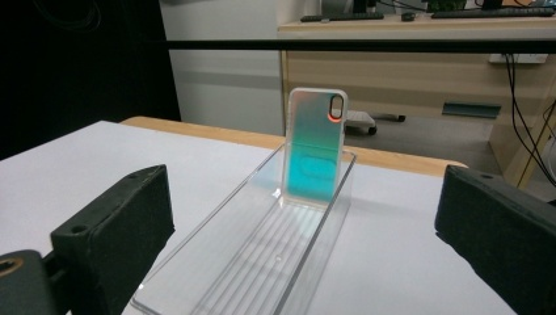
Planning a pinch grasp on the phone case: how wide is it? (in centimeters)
It's about 7cm across.
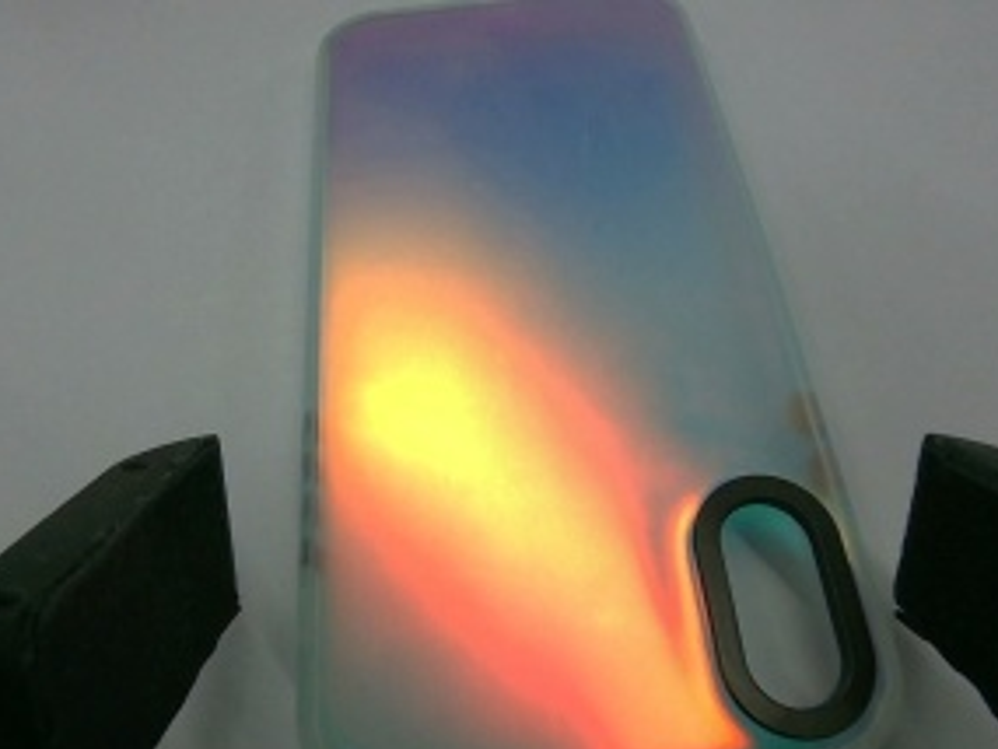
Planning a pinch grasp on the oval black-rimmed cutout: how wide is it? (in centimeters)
It's about 2cm across.
